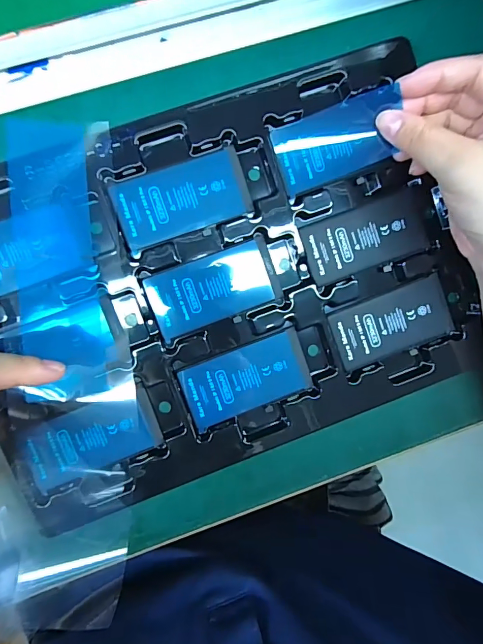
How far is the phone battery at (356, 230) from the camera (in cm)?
27.0
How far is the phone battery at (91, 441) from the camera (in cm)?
25.8
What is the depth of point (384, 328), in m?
0.28
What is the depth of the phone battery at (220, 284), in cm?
26.1
